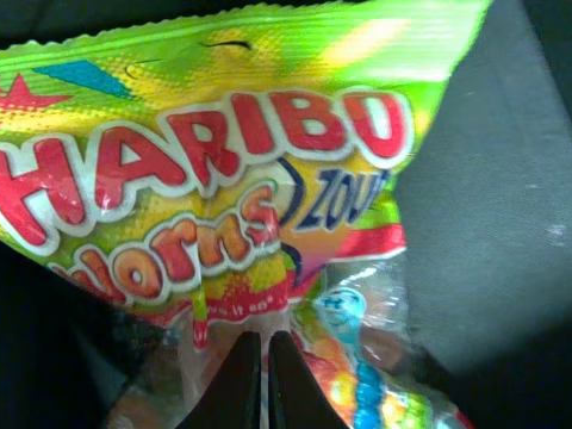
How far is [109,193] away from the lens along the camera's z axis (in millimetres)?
119

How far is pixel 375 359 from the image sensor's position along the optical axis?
0.131m

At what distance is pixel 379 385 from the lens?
0.415 feet

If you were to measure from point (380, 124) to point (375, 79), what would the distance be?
0.017 meters

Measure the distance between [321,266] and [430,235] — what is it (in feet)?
0.144

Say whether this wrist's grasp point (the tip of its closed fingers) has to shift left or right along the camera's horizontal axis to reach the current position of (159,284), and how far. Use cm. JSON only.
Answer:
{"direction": "left", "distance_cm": 3.3}

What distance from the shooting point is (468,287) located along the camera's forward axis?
143mm

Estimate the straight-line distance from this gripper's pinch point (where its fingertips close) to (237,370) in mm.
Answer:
24

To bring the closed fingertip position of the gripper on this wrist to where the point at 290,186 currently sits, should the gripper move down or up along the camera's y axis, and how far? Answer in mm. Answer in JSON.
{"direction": "up", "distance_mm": 43}

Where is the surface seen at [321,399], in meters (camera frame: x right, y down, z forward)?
(0.006, 0.030, 0.063)

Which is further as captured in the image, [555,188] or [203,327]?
[555,188]

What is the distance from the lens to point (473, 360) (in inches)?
5.63

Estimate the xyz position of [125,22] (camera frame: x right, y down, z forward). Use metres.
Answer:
(-0.056, -0.067, 0.131)

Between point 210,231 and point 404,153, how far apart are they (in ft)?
0.230

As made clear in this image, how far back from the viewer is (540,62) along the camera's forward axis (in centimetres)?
14.8

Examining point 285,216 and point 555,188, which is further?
point 555,188

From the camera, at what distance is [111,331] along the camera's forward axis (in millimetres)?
131

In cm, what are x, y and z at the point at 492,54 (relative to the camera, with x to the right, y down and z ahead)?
(7.6, -5.9, 14.6)

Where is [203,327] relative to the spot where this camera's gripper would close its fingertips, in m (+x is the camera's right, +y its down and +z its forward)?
(-0.018, 0.000, 0.021)

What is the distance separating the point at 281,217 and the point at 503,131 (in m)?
0.090

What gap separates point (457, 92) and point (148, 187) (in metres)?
0.114

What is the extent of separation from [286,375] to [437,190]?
9.8 centimetres

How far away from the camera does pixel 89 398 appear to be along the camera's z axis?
132 millimetres

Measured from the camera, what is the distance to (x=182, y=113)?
0.417 ft

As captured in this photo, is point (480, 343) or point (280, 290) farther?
point (480, 343)
